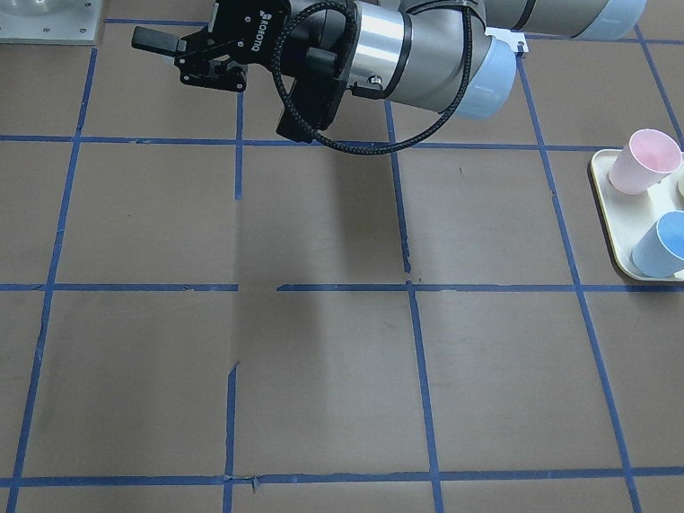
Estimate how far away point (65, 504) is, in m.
0.713
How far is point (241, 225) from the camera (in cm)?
89.9
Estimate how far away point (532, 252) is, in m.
0.899
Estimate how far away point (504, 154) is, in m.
0.982
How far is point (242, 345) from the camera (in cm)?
80.9
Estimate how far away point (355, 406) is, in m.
0.780
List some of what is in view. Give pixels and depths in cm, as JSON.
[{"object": "blue cup near pink", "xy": [678, 239], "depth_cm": 87.4}, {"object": "cream plastic tray", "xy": [654, 234], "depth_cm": 84.6}]
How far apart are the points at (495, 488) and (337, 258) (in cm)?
34.2
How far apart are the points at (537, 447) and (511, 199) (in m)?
0.351
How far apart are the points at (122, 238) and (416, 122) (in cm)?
48.9
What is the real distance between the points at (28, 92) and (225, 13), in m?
0.611
